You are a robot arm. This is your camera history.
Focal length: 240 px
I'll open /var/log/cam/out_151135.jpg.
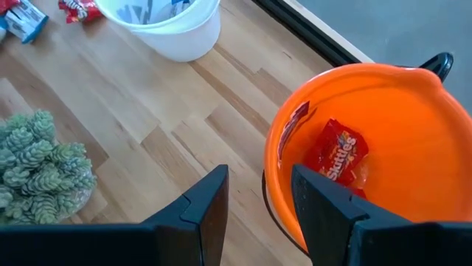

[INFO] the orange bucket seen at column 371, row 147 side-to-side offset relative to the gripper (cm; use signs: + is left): -15.0
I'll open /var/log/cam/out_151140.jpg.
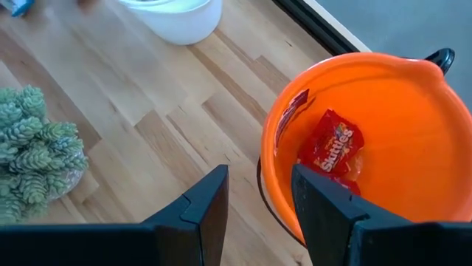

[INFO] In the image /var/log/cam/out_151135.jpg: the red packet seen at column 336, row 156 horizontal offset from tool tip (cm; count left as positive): -10.6
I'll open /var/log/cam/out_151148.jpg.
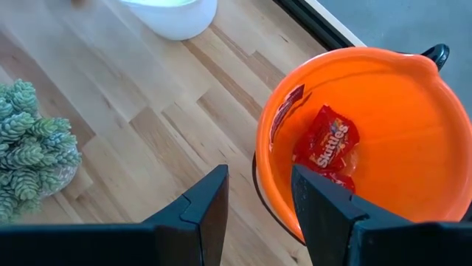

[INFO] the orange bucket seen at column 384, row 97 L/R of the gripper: right
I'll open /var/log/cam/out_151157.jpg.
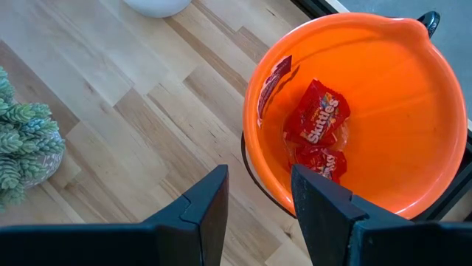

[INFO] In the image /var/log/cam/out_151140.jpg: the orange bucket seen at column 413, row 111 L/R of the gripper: right
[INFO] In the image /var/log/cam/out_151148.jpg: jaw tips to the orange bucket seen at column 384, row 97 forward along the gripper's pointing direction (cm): 13.0
